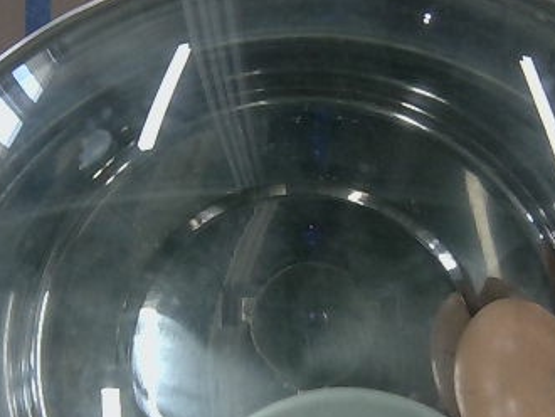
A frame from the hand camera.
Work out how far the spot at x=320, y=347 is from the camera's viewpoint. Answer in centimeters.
26.5

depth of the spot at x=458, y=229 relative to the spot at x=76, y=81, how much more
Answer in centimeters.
5.7

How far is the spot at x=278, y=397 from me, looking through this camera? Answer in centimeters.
25.5

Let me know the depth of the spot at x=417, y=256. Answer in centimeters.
25.8

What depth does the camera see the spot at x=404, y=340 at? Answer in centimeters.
26.1

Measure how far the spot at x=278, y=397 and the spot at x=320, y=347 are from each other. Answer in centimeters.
2.3

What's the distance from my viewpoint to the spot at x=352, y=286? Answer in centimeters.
26.3

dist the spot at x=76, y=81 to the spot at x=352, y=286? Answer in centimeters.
11.7

